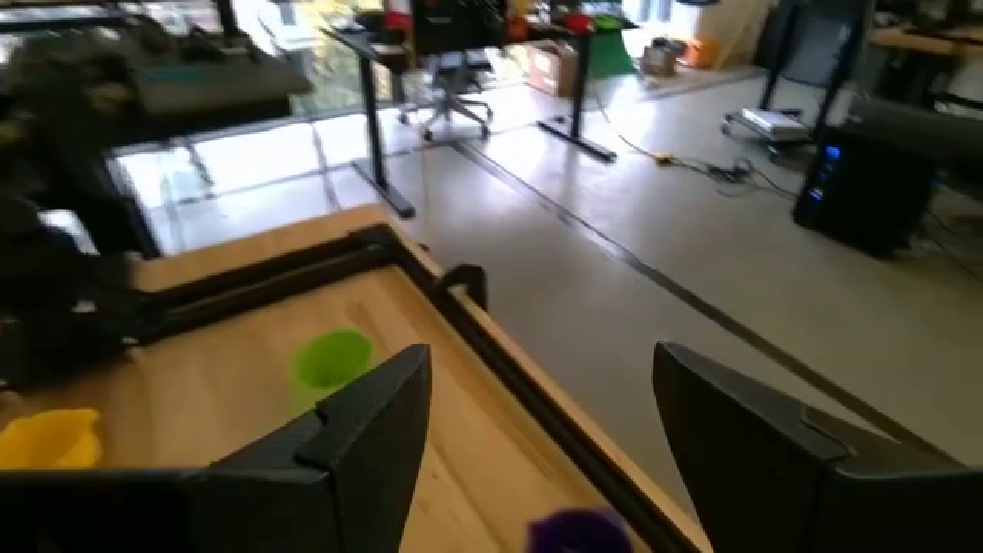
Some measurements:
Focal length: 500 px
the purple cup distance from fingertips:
292 millimeters
